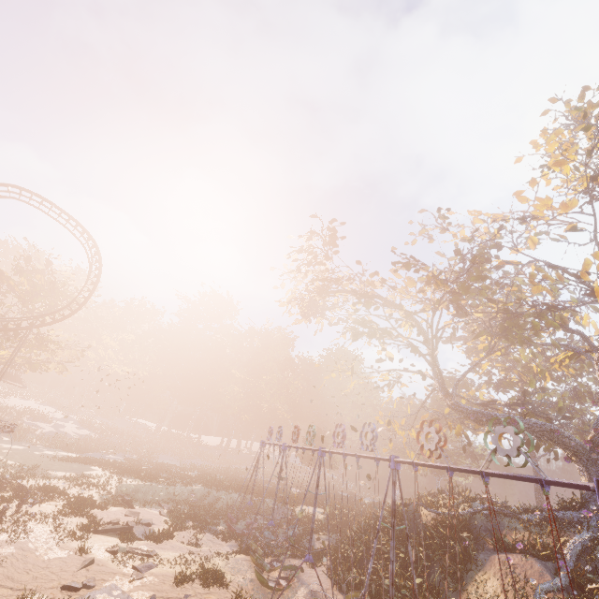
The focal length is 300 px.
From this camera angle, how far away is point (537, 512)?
55.1 ft

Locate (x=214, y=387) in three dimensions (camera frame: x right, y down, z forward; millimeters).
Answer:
(-19797, 20453, 70000)

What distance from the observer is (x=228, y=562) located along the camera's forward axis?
1620 cm

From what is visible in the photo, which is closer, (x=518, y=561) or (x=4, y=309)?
(x=518, y=561)

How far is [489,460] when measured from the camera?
750cm

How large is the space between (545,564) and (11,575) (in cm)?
2140

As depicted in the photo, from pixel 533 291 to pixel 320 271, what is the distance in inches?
610

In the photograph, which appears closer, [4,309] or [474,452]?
[474,452]

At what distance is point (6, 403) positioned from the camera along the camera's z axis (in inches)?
1925

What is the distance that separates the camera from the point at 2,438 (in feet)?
115

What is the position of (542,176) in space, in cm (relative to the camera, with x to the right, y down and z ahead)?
(2238, -1134, 2759)

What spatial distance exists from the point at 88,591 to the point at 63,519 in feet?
25.2

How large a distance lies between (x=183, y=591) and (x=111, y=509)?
12845 mm

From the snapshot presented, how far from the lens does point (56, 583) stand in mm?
11070

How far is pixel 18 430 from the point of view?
37125mm

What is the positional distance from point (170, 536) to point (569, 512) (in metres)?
22.8

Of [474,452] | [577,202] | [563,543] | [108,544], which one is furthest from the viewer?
[474,452]

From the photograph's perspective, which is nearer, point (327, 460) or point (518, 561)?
point (518, 561)

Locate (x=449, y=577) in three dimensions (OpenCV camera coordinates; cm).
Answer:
(705, 1307, 1405)

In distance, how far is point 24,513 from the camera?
53.7 ft

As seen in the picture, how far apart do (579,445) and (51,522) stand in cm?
3009

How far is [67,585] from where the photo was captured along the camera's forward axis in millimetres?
10820

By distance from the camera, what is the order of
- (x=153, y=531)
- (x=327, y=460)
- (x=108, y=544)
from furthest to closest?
(x=327, y=460) → (x=153, y=531) → (x=108, y=544)
